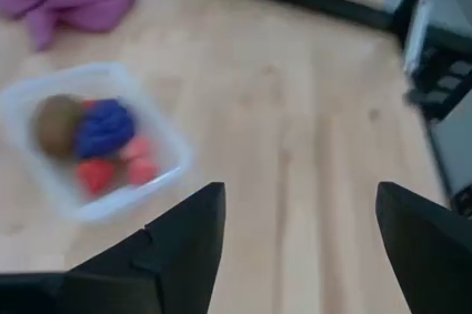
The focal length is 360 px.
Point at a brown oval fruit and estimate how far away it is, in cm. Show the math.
Position in the image: (60, 111)
Endpoints: (48, 154), (64, 94)
Span in the image = √((64 - 48)² + (154 - 94)²) = 62 px
Real span ≈ 6.2 cm
Distance from the camera = focal length · real span / span in the image = 360 · 6.2 / 62 = 36.0 cm
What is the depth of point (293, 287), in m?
0.344
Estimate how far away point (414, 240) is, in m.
0.084
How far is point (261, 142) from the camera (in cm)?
45.4
